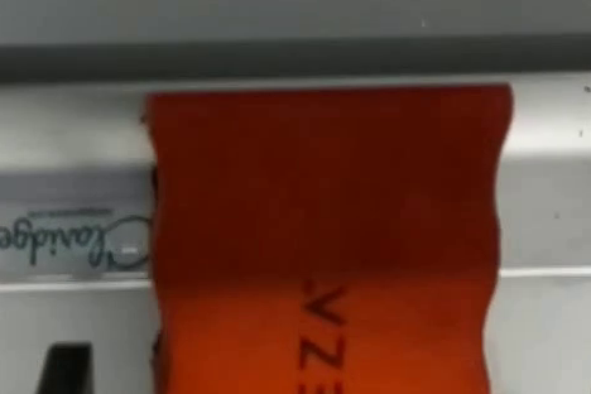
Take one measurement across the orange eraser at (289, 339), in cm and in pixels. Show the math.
Real size ≈ 5.1 cm
Edges: (157, 343), (484, 335)
Apparent size = √((484 - 157)² + (343 - 335)²) = 327 px
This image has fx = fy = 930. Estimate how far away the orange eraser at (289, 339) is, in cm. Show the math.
Distance from the camera = focal length · real size / apparent size = 930 · 5.1 / 327 = 14.5 cm
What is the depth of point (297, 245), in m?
0.141
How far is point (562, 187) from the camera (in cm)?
18.4
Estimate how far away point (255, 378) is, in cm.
14.7
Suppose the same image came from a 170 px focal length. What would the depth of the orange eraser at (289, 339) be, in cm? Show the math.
Distance from the camera = focal length · real size / apparent size = 170 · 5.1 / 327 = 2.7 cm
